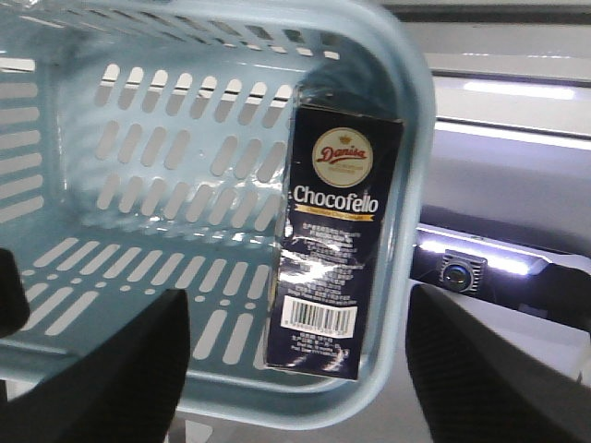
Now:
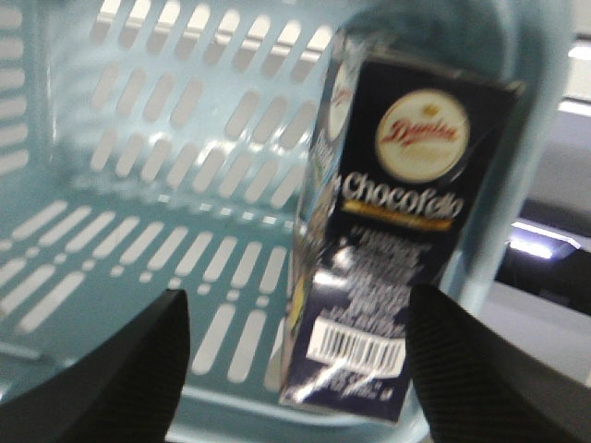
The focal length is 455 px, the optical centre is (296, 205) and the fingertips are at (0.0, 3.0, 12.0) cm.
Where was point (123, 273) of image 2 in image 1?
[130, 290]
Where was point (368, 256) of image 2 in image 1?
[317, 244]
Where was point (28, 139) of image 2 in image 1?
[43, 186]
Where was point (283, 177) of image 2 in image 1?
[262, 206]
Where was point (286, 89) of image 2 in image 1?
[260, 132]
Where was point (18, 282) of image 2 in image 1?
[43, 300]
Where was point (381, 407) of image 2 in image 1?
[343, 365]
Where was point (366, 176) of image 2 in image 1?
[308, 188]
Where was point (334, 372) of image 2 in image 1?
[303, 337]
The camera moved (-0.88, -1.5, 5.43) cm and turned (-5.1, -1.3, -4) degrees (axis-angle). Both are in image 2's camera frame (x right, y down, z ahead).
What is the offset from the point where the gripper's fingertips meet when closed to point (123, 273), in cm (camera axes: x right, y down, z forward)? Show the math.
Match in image 1: (130, 290)
Lens distortion: small
Corrected for the turn = (130, 290) rotated by (5.1, 1.3, 4) degrees = (139, 237)
Parallax in y = 237 − 273 = -36 px
Pixels from centre = 237 − 205 = 32 px
Depth = (focal length × move down − pixels from centre × move ahead) / parallax = (455 × (-1.5) − 32 × 5.43) / (-36) = (-682.5 − 173.76) / (-36) = -856.26 / (-36) = 23.8 cm
Right of the camera = (x − centre x) × depth / focal length = (123 − 296) × 23.8 / 455 = -9.0 cm
Down from the camera = (y − centre y) × depth / focal length = (273 − 205) × 23.8 / 455 = 3.6 cm
From the fingertips = (right, down, depth) − fingertips = (-9.0, 3.6, 23.8) − (0.0, 3.0, 12.0) = (-9.0, 0.6, 11.8) cm
If I closed now, would that point be between the fingertips? no
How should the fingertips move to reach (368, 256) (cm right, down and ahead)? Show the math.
Match in image 1: (317, 244)
Lens distortion: small
Corrected for the turn = (317, 244) rotated by (5.1, 1.3, 4) degrees = (326, 205)
Parallax in y = 205 − 256 = -51 px
Pixels from centre = 205 − 205 = 0 px
Depth = (focal length × move down − pixels from centre × move ahead) / parallax = (455 × (-1.5) − 0 × 5.43) / (-51) = (-682.5 − 0) / (-51) = -682.5 / (-51) = 13.4 cm
Right of the camera = (x − centre x) × depth / focal length = (368 − 296) × 13.4 / 455 = 2.1 cm
Down from the camera = (y − centre y) × depth / focal length = (256 − 205) × 13.4 / 455 = 1.5 cm
From the fingertips = (right, down, depth) − fingertips = (2.1, 1.5, 13.4) − (0.0, 3.0, 12.0) = (2.1, -1.5, 1.4) cm
If I closed now, would that point be between the fingertips? no
